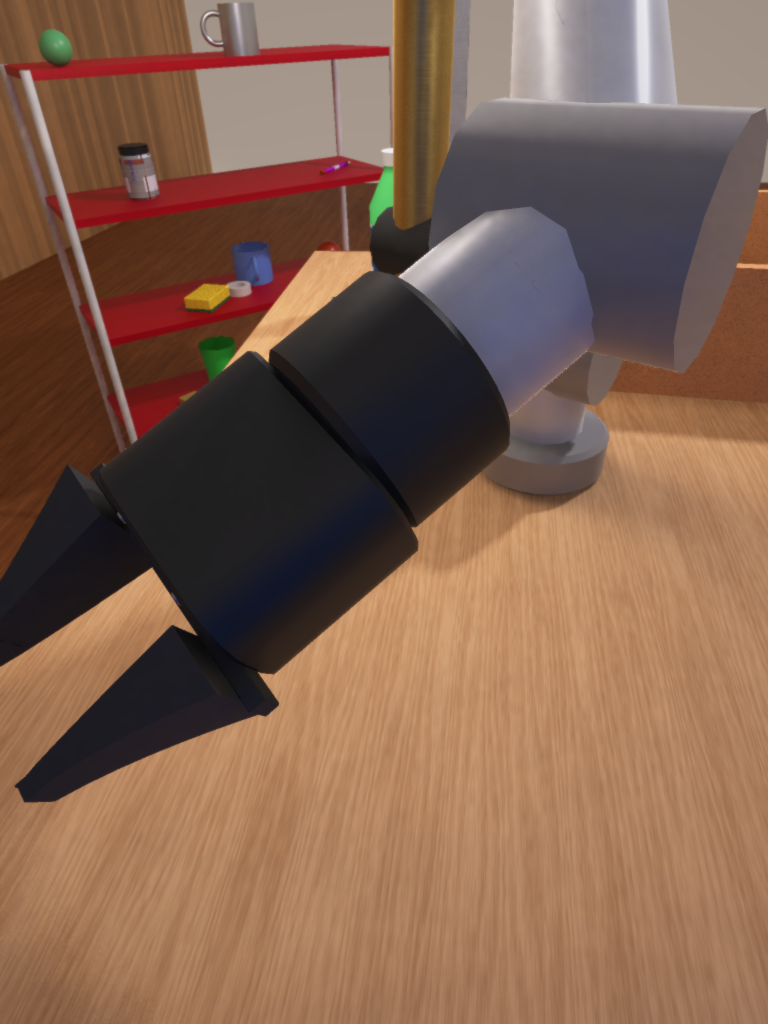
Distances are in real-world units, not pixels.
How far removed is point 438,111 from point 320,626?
15.58 inches

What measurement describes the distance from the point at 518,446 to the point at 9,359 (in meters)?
2.52

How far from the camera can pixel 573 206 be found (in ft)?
0.64

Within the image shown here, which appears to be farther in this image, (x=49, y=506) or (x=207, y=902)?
(x=207, y=902)

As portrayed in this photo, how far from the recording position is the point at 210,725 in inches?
8.02

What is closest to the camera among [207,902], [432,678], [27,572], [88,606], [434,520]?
[27,572]

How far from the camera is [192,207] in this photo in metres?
1.32

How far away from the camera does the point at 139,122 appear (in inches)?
162.92

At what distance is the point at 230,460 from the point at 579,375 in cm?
31.2

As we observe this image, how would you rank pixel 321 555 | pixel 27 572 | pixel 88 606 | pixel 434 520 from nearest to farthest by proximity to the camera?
pixel 321 555
pixel 27 572
pixel 88 606
pixel 434 520

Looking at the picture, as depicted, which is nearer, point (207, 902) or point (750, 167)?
point (750, 167)

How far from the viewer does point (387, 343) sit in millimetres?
186

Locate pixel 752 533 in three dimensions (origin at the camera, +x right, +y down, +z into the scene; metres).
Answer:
(0.257, 0.015, 0.465)

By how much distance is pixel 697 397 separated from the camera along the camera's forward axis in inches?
24.56

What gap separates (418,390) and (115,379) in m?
1.36

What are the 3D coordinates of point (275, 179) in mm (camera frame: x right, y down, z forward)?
(-239, -731, 1465)

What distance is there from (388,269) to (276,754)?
0.37 m

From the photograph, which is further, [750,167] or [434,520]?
[434,520]

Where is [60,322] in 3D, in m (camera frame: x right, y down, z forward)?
(-1.338, -0.784, 2.754)

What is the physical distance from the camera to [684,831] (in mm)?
300

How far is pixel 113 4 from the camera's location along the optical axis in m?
3.78

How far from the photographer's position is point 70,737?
0.19 metres

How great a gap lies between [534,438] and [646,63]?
29.5cm
